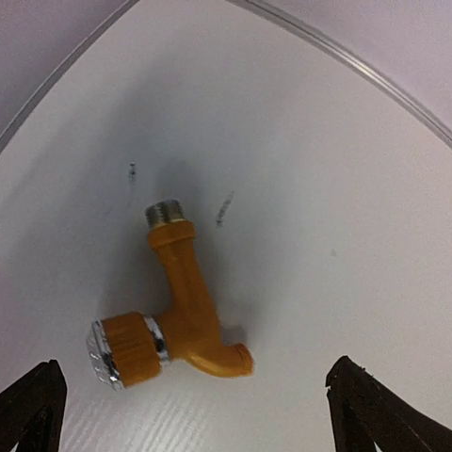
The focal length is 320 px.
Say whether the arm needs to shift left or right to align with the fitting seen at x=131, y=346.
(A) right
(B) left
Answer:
B
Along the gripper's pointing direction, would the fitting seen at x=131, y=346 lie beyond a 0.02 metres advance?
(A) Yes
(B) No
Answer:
A
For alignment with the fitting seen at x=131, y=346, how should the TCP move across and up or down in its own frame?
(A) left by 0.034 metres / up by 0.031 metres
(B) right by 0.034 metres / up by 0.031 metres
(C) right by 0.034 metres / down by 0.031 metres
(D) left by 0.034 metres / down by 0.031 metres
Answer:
D
